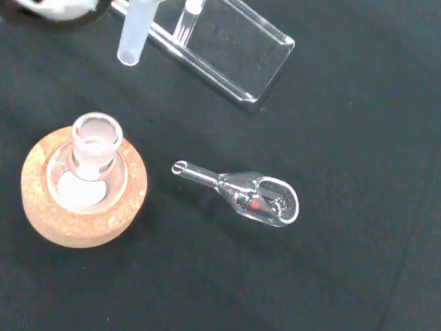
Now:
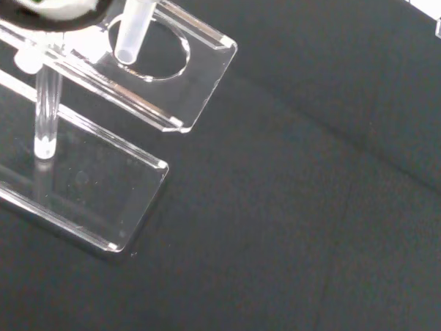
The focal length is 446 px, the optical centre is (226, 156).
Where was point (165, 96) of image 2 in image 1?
out of view
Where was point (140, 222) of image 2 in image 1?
[270, 84]
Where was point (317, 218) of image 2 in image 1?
[424, 116]
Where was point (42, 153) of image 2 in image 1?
[193, 6]
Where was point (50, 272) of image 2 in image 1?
[198, 105]
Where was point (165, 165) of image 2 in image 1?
[292, 41]
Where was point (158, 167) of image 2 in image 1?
[284, 43]
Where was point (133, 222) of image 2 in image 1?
[264, 82]
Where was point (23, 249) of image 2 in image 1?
[176, 82]
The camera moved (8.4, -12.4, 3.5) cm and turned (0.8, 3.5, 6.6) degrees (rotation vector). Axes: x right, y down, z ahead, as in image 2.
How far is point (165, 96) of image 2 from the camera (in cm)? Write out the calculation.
Match in image 1: out of view, so can't triangulate
Estimated depth ≈ 23.5 cm
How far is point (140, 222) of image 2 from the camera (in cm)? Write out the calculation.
Match in image 1: (270, 84)
Lens distortion: small
With the camera's turn undone = (270, 84) rotated by (-0.8, -3.5, -6.6) degrees = (234, 88)
Shift in y = 88 − 222 = -134 px
Pixels from centre = 88 − 156 = -68 px
Depth = (focal length × move down − pixels from centre × move ahead) / shift = (446 × (-12.4) − (-68) × 3.5) / (-134) = (-5530.4 − (-238)) / (-134) = -5292.4 / (-134) = 39.5 cm
